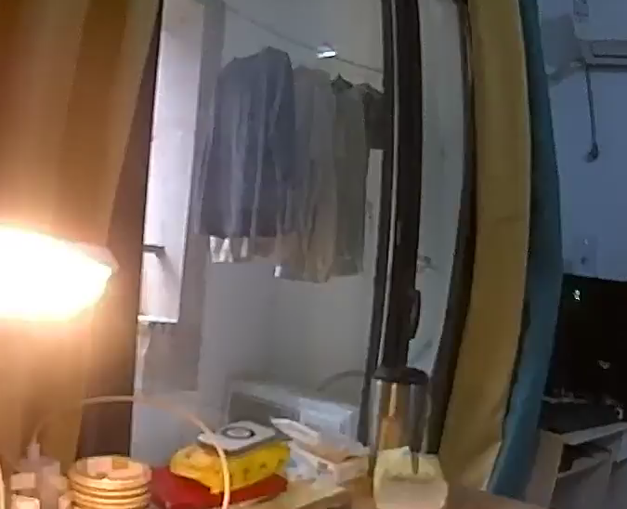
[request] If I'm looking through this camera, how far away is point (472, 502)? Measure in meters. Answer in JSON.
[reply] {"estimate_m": 0.746}
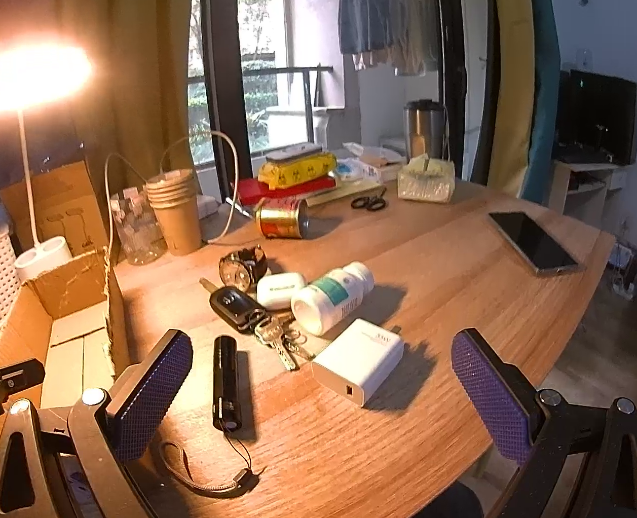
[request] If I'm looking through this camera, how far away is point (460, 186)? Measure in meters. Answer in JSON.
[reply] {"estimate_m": 0.572}
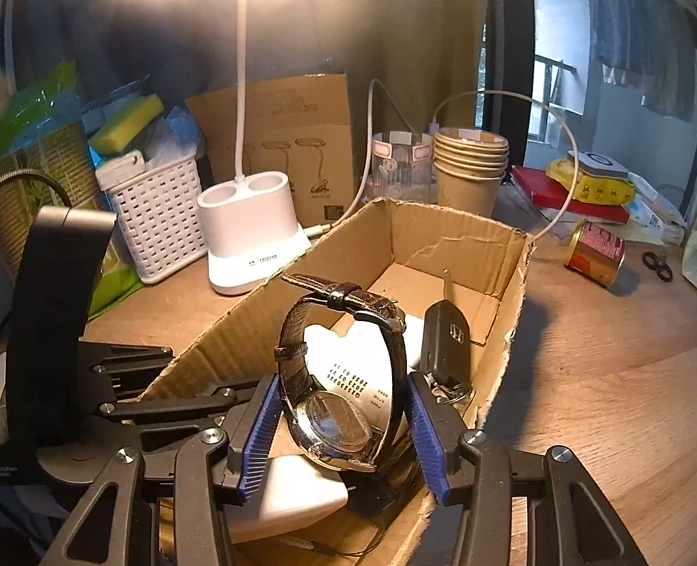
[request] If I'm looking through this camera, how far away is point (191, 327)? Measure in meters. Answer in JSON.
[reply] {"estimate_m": 0.236}
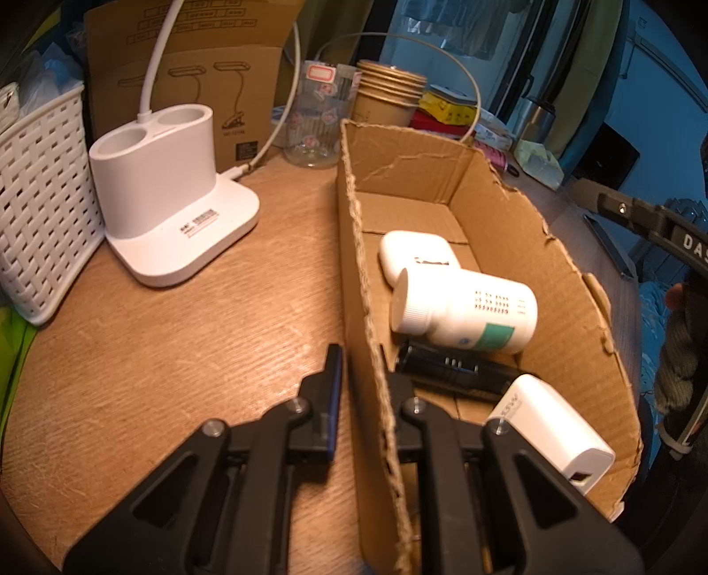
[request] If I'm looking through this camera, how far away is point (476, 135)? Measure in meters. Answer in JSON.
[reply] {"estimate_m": 0.459}
